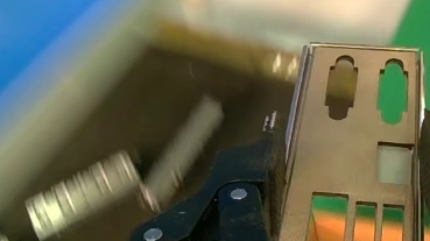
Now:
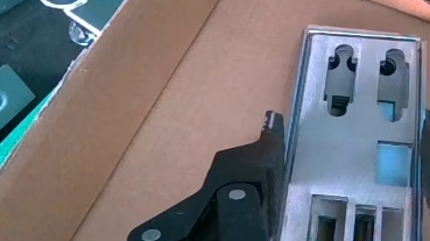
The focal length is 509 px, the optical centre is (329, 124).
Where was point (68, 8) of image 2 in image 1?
out of view
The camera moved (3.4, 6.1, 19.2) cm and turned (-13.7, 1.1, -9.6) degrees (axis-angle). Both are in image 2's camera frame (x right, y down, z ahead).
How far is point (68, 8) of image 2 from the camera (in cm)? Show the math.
Match in image 1: out of view, so can't triangulate
Depth by eye ≈ 21.8 cm
